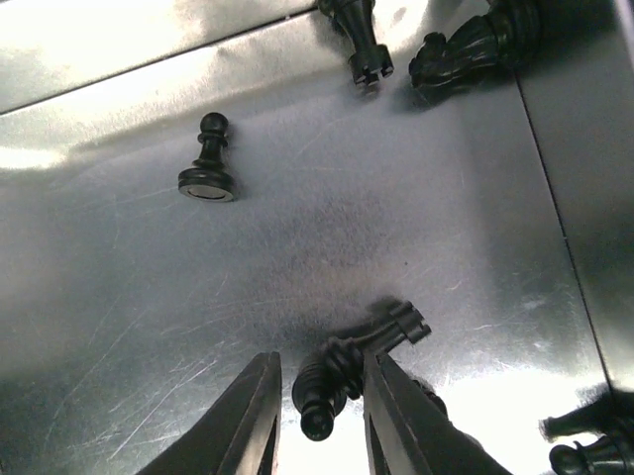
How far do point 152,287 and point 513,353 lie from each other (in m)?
0.108

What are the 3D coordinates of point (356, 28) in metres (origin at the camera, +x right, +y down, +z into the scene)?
(0.011, -0.055, 0.101)

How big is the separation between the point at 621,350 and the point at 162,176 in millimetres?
136

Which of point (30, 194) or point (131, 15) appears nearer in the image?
point (131, 15)

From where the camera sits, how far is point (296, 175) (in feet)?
0.375

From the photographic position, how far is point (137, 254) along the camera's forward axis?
117mm

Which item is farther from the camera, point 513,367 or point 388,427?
point 513,367

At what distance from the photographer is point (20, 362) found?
0.118 metres

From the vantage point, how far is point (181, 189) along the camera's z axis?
0.344ft

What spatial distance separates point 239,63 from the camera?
115mm

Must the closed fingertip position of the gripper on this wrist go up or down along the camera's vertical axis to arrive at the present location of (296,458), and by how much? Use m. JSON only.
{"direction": "down", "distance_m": 0.032}

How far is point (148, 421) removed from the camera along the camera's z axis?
0.117 m

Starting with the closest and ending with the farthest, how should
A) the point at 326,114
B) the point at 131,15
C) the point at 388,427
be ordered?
the point at 388,427 → the point at 131,15 → the point at 326,114

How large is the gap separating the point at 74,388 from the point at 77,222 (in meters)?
0.051

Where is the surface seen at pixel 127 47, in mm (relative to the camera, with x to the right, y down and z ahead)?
(-51, -52, 104)

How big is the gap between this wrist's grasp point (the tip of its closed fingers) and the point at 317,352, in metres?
0.019

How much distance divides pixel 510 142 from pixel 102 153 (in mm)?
121

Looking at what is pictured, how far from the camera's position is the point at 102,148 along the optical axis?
0.117 metres

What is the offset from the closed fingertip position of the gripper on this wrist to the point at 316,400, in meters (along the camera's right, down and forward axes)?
(-0.001, 0.006, 0.001)

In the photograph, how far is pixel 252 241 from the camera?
115mm

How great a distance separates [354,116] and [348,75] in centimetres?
1.2

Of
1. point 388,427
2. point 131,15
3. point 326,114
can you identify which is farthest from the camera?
point 326,114

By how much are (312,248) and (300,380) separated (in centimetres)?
3.7

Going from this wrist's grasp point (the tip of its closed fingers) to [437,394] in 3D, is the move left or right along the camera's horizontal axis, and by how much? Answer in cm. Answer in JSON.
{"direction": "right", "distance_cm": 3.4}

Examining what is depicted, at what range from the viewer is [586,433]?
10.8cm

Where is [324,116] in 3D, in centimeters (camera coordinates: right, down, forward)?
(0.3, -3.6, 11.4)

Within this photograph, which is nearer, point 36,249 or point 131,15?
point 131,15
